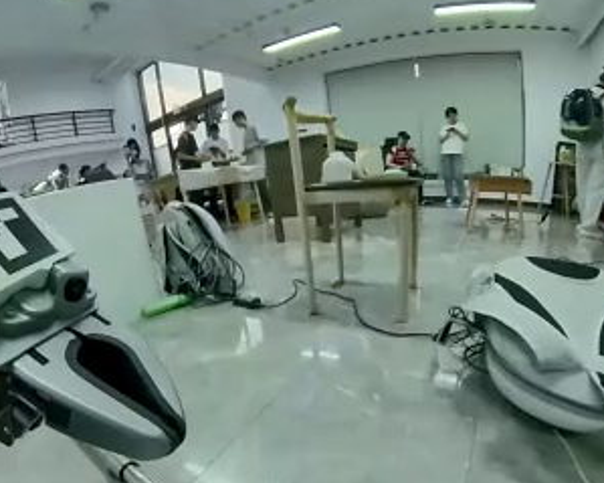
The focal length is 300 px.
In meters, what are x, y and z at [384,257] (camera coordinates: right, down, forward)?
(0.475, 0.081, 1.758)

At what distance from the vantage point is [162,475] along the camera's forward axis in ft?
1.28

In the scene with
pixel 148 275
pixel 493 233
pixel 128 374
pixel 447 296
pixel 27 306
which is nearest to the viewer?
pixel 27 306

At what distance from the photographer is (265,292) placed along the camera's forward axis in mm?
1347

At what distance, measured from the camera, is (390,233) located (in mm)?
2560

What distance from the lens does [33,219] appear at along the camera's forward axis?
177 mm

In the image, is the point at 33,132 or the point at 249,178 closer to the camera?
the point at 249,178

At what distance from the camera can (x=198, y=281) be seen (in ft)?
4.21

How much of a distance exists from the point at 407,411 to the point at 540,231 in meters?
2.78

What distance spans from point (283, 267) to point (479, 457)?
1427 millimetres

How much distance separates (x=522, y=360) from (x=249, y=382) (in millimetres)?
575

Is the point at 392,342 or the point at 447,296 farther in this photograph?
the point at 447,296

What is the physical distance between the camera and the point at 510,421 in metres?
0.45

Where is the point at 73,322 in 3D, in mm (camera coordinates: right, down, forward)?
(-154, 45, 169)

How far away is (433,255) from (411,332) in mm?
1004

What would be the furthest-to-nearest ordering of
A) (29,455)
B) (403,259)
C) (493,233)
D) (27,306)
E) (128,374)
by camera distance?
(493,233) > (403,259) > (29,455) > (128,374) > (27,306)

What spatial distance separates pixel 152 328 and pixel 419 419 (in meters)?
1.00

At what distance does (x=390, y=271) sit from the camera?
146.3 cm

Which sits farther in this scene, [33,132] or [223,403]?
[33,132]

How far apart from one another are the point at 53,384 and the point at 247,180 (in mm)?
3869

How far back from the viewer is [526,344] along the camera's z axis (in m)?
0.42

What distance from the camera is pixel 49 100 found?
18.479 feet

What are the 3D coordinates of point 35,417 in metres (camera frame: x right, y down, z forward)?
(-0.149, 0.086, 0.113)
